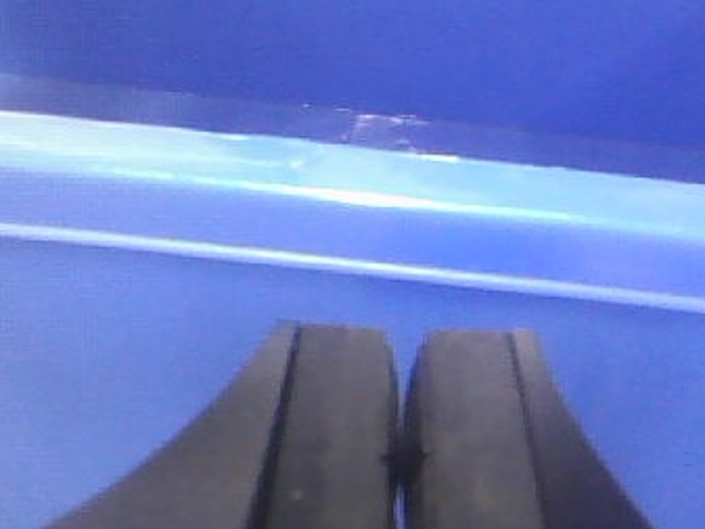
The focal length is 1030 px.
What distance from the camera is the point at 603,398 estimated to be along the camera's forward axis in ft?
0.63

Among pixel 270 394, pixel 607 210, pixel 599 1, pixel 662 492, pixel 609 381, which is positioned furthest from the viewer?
pixel 599 1

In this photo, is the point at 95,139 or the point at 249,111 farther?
the point at 249,111

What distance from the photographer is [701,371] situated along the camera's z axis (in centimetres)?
18.6

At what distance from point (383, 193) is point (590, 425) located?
0.07m

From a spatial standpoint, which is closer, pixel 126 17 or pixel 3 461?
pixel 3 461

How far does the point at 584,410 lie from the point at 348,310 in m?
0.05

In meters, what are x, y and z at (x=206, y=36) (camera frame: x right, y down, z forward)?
(-0.072, -0.112, 0.500)

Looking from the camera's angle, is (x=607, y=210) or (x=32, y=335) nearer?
(x=607, y=210)

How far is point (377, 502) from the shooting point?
93 millimetres

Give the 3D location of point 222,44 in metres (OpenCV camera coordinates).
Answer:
(-0.064, -0.108, 0.502)

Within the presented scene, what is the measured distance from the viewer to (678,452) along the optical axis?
20.2 centimetres

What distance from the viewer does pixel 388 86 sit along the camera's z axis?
19.93 inches

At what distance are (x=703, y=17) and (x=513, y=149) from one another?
0.11 metres

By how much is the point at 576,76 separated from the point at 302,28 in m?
0.14

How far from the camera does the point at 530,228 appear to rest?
156 millimetres

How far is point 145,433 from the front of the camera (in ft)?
0.71

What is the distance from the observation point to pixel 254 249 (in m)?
0.16

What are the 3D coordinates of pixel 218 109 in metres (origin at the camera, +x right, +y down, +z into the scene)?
(-0.067, -0.077, 0.511)

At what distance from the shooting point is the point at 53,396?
0.21 metres

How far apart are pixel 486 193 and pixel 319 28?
1.155ft

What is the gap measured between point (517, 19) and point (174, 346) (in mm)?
332

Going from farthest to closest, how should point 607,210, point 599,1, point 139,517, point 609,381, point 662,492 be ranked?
point 599,1 > point 662,492 > point 609,381 > point 607,210 > point 139,517
